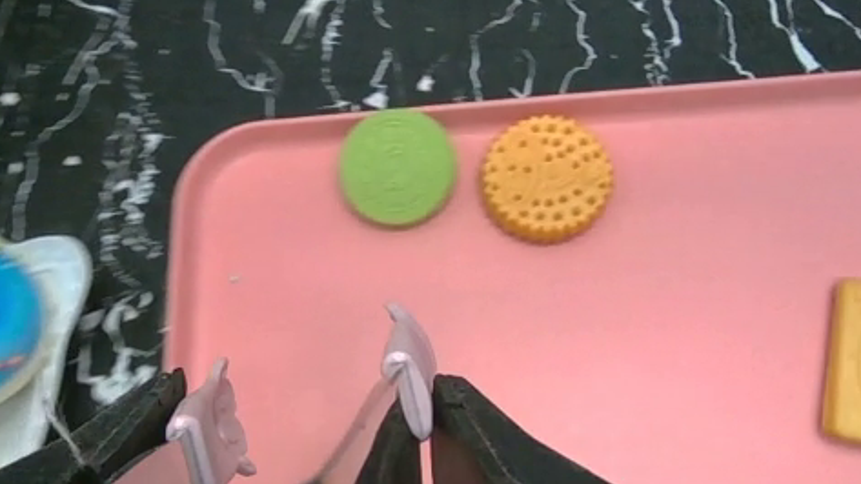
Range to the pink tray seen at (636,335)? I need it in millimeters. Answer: Its depth is about 279 millimeters.
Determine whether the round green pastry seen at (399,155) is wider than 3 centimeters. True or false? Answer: True
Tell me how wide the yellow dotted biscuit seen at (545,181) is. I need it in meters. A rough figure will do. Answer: I'd estimate 0.05 meters.
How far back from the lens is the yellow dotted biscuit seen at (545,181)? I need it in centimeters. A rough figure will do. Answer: 29 centimeters, roughly.
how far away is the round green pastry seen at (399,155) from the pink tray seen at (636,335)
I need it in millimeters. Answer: About 108 millimeters, straight-line.
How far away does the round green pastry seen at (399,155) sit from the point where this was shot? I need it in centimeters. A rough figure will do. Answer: Roughly 30 centimeters from the viewpoint.
